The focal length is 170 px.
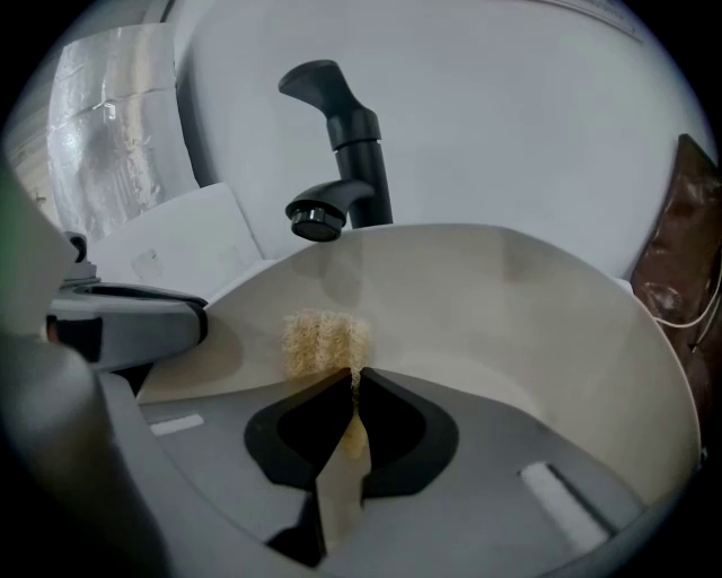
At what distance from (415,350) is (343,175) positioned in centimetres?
15.3

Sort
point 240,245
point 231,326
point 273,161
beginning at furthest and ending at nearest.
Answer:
point 240,245 > point 273,161 > point 231,326

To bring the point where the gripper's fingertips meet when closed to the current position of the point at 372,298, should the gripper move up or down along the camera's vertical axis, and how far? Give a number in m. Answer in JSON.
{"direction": "up", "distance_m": 0.045}

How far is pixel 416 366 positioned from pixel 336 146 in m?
0.186

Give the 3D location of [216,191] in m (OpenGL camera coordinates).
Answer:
(-0.347, 0.233, -0.307)

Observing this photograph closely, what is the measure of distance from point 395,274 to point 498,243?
7.8 cm

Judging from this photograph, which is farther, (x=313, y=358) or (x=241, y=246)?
(x=241, y=246)

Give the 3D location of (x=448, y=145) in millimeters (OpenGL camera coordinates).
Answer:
(102, 164, -150)

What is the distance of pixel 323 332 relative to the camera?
111mm

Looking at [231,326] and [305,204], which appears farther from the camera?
[231,326]

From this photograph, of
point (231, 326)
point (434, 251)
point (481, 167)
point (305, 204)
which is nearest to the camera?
point (305, 204)

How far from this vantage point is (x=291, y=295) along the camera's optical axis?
10.6 cm

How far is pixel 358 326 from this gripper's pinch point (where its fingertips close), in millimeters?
29

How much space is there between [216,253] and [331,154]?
339 mm

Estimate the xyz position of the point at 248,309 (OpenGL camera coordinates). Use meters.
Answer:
(-0.067, -0.014, -0.092)

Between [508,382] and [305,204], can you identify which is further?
[508,382]

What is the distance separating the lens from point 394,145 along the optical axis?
0.576 feet

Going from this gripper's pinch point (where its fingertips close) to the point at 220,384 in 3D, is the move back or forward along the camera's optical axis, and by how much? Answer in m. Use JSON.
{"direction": "back", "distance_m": 0.022}

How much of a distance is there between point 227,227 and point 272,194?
0.524 feet

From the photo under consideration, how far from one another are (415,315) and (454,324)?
31 millimetres

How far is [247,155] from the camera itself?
0.864ft

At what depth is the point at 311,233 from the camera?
7.6 centimetres

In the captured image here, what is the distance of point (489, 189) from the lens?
6.13 inches

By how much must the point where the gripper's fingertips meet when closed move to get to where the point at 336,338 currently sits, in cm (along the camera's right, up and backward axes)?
(-0.8, 2.0, -0.2)

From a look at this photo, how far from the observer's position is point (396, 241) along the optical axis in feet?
0.373

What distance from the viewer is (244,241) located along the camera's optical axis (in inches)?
15.04

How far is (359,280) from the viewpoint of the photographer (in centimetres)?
12.4
